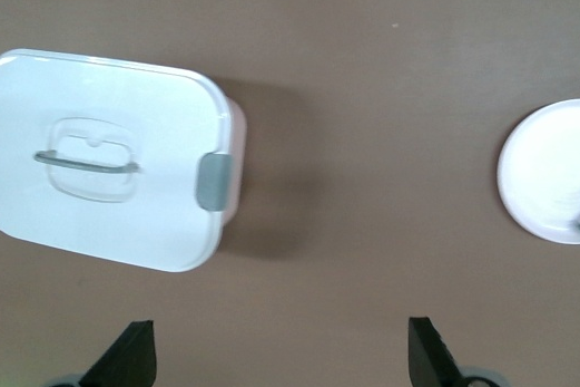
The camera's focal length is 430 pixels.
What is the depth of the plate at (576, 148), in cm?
54.9
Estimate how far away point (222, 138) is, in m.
0.482
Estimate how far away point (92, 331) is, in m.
0.723
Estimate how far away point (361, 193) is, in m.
0.612
